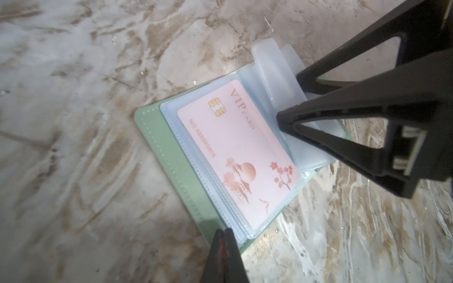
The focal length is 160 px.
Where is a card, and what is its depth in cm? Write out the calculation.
Location: (224, 122)
Edges: (205, 95), (278, 205)
Size in the image = sqrt((278 - 205)^2 + (205 - 95)^2) = 132 px
Actual size: about 8.7 cm
Distance from the camera = focal length * actual size / size in the image = 160 * 8.7 / 132 = 10.5 cm
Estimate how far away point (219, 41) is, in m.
0.139
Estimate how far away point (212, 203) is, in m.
0.098
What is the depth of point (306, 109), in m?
0.096
